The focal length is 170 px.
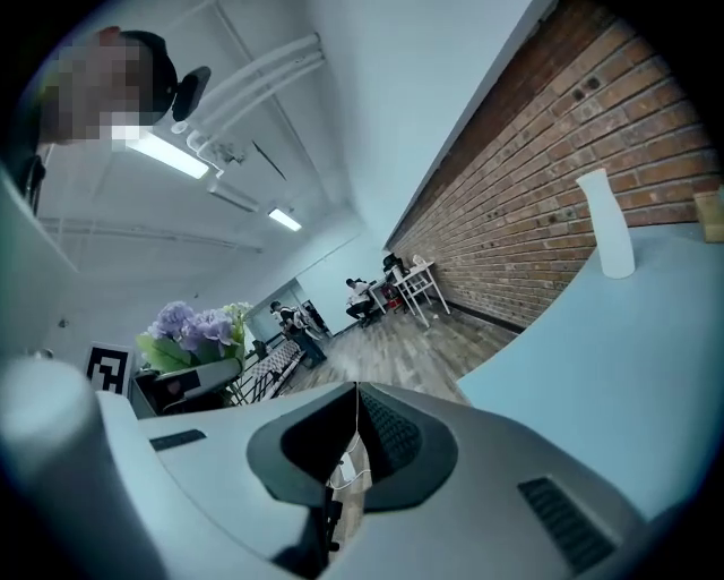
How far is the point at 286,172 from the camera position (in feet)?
7.63

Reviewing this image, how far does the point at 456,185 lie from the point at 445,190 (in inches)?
5.88

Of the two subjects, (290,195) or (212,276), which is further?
(212,276)

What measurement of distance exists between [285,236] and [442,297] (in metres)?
4.24

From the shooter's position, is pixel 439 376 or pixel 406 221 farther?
pixel 406 221

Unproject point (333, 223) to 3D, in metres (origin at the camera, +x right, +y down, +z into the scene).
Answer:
(-0.734, -1.899, 4.367)

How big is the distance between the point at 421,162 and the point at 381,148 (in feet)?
1.85

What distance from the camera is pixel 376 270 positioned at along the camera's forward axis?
439.6 cm

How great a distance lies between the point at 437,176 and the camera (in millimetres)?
1071

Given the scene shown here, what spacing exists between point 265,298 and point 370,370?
3.87 meters

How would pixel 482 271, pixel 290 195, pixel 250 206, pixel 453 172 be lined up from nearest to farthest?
pixel 453 172 → pixel 482 271 → pixel 250 206 → pixel 290 195

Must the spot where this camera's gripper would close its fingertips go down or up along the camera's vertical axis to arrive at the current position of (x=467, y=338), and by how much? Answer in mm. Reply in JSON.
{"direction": "down", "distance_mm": 392}

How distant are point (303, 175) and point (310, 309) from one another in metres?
3.35

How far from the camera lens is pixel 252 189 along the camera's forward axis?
6.551ft

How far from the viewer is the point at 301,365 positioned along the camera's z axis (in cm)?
378.9

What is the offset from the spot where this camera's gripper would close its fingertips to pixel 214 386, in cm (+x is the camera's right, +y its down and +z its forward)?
(-14.3, 4.1, 2.4)

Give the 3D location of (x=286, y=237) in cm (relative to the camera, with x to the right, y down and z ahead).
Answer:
(-205.3, -159.4, 442.6)

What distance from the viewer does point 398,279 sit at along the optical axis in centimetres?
235.4

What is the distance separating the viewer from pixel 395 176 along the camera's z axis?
4.661ft

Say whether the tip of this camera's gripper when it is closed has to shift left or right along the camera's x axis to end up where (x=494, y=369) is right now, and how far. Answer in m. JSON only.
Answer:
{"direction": "right", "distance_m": 0.294}

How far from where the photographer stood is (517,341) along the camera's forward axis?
31.0 cm

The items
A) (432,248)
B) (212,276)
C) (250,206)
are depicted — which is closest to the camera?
(432,248)

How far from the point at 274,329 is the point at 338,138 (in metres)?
4.72

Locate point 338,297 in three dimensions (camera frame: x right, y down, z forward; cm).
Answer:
(-57.5, 7.6, 450.2)

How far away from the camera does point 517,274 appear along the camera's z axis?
0.87 metres

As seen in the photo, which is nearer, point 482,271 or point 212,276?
point 482,271

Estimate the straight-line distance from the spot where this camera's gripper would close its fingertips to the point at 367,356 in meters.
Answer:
2.64
